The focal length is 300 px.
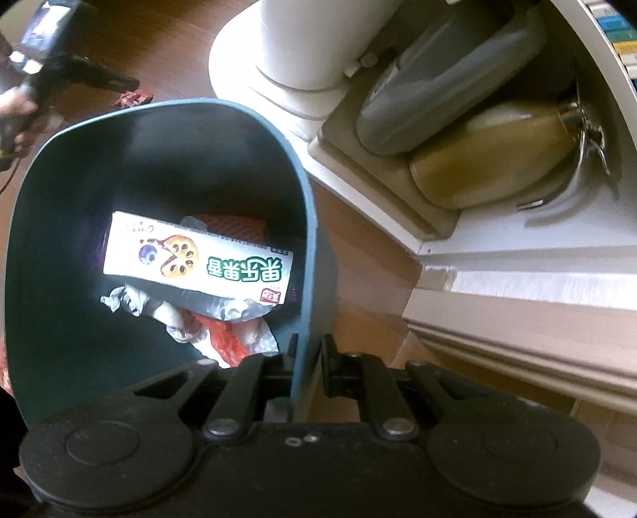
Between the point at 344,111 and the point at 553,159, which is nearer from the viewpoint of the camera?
the point at 553,159

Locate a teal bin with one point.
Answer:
[314,222]

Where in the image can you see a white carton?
(198, 259)

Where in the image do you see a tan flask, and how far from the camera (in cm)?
(489, 159), 26.5 cm

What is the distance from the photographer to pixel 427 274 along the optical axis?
474mm

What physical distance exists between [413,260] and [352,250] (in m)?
0.119

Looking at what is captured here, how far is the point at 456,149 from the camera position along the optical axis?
29.5 centimetres

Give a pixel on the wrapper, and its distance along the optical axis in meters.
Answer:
(133, 98), 0.340 meters

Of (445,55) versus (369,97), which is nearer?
(445,55)

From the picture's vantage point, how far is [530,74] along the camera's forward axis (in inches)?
7.10

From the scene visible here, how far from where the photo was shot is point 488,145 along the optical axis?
256 millimetres

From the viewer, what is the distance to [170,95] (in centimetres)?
36.3

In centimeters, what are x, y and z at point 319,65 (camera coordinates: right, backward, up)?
(0.4, -34.0, 29.4)

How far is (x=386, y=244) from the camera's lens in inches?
18.48

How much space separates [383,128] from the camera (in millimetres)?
314

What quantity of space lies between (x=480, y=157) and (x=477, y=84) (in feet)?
0.347

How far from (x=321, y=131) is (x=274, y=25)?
0.553 ft

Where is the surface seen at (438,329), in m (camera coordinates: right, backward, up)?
(0.177, -0.398, -0.081)

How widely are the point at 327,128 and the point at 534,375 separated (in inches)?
15.82

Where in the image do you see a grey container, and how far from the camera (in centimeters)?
(450,80), 19.7 centimeters

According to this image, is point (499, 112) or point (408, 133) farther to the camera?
point (408, 133)

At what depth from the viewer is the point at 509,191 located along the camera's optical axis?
0.922ft
